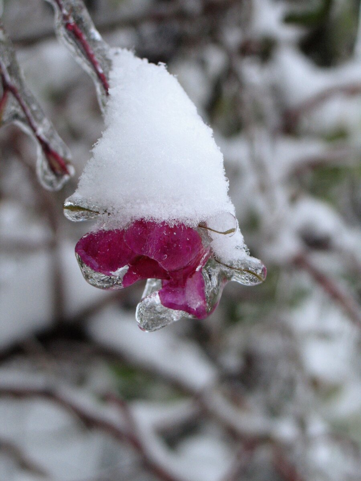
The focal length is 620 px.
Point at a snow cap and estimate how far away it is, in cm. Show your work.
Pixel: (153, 152)
Edge pixels: (122, 50), (173, 220)
Size in the image = √((173 − 122)² + (220 − 50)²) = 177 px
Actual size ≈ 3.1 cm
Distance from the camera = focal length × actual size / size in the image = 620 × 3.1 / 177 = 10.9 cm
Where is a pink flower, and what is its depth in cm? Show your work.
Pixel: (166, 263)
Edge pixels: (75, 250), (264, 277)
Size in the image = √((264 − 75)² + (277 − 250)²) = 191 px
Actual size ≈ 3.5 cm
Distance from the camera = focal length × actual size / size in the image = 620 × 3.5 / 191 = 11.4 cm
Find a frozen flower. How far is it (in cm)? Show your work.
Pixel: (159, 201)
Edge pixels: (128, 51), (182, 316)
Size in the image = √((182 − 128)² + (316 − 51)²) = 270 px
Actual size ≈ 4.8 cm
Distance from the camera = focal length × actual size / size in the image = 620 × 4.8 / 270 = 11.0 cm
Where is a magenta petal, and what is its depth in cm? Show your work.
Pixel: (164, 243)
Edge pixels: (126, 234), (202, 251)
Size in the image = √((202 − 126)² + (251 − 234)²) = 78 px
Actual size ≈ 1.4 cm
Distance from the camera = focal length × actual size / size in the image = 620 × 1.4 / 78 = 11.1 cm
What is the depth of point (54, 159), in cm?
14.1
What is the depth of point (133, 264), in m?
0.117
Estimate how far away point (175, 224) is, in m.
0.109
